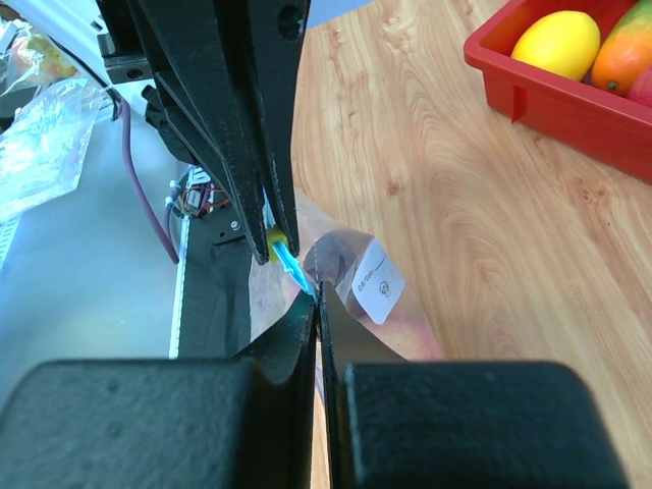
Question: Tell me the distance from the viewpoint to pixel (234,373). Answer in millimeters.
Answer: 34 mm

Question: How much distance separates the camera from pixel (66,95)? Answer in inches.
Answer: 30 in

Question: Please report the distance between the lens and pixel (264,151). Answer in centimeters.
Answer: 13 cm

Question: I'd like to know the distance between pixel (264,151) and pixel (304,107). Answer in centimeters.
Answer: 42 cm

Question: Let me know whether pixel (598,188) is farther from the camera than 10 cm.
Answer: yes

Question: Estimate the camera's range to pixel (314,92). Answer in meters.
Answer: 0.53 m

